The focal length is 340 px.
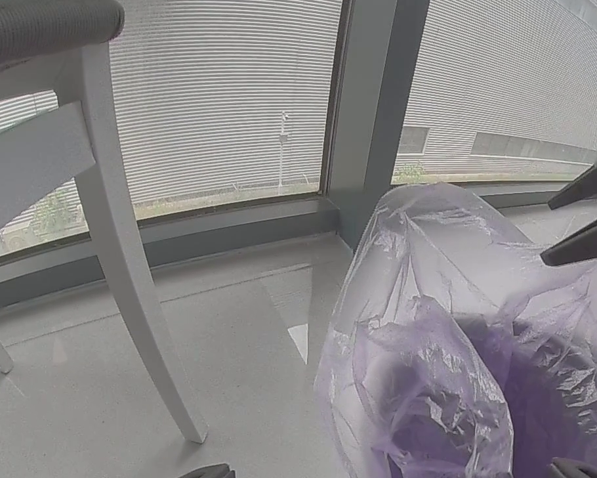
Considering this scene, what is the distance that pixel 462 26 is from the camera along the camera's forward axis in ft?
2.31

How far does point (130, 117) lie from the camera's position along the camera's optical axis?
0.59 m

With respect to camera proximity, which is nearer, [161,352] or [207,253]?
[161,352]

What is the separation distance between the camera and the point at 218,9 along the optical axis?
551 mm

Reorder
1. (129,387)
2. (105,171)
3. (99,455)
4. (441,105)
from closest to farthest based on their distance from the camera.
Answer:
(105,171) → (99,455) → (129,387) → (441,105)

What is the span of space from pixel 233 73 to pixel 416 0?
0.34m

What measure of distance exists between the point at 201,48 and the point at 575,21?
1.07 meters

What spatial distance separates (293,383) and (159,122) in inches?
19.92

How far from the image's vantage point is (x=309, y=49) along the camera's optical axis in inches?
25.06

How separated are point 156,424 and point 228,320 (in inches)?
7.90

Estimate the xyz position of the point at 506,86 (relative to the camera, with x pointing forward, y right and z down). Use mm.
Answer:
(828, 559, -460)

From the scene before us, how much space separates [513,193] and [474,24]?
1.768ft

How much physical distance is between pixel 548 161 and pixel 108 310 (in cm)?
139.1

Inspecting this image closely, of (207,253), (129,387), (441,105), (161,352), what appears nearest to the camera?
(161,352)

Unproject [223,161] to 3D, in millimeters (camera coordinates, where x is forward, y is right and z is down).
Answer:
(699, -152, -155)

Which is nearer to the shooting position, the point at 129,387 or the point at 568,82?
the point at 129,387

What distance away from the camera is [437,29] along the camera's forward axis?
69.2cm

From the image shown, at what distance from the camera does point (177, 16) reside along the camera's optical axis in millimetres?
533

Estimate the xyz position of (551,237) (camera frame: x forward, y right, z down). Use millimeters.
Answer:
(886, 784, -33)

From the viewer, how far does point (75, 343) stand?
504 millimetres

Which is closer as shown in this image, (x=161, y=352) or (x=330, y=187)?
(x=161, y=352)

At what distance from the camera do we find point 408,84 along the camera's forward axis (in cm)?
56.6

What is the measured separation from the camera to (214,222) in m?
0.69
